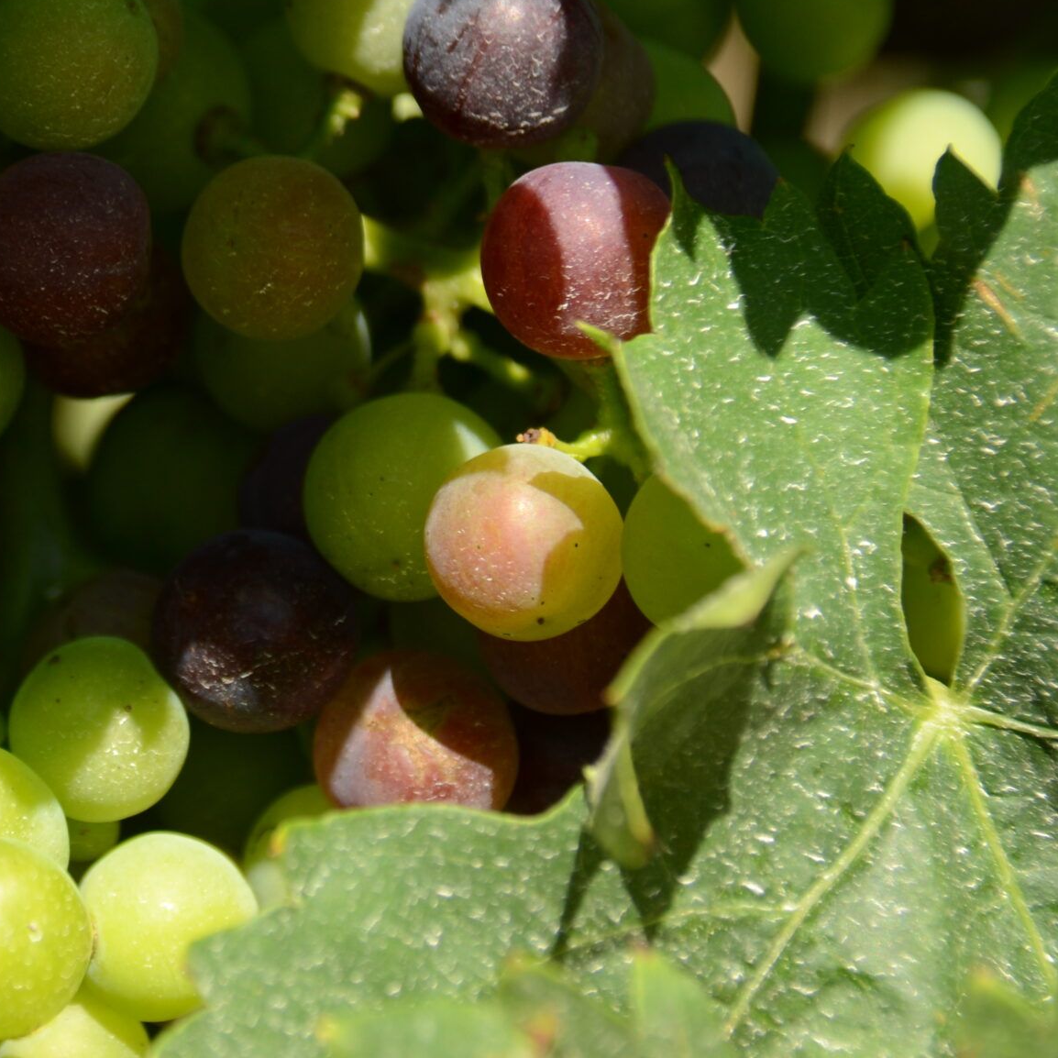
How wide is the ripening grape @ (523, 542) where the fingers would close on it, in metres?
The ripening grape @ (523, 542) is roughly 0.012 metres across.
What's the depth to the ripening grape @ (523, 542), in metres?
From where the picture was taken, the ripening grape @ (523, 542) is about 0.156 metres away.
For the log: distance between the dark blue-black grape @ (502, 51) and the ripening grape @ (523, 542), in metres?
A straight line from the dark blue-black grape @ (502, 51) to the ripening grape @ (523, 542) would be 0.032 metres long.
